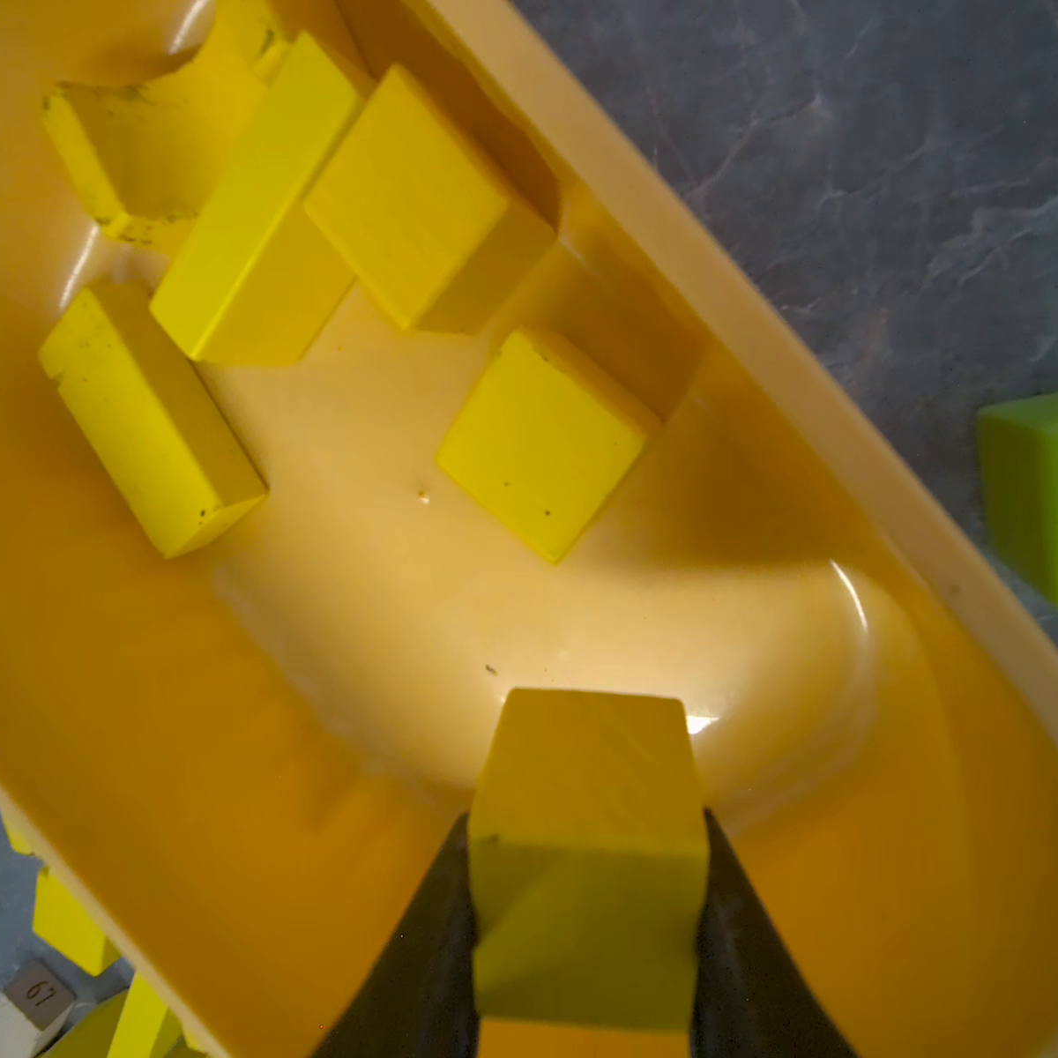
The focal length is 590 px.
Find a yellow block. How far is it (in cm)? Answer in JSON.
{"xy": [133, 391], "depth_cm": 14.7}
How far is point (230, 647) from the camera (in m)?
0.161
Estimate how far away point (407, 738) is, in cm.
16.8
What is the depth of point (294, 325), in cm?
13.7
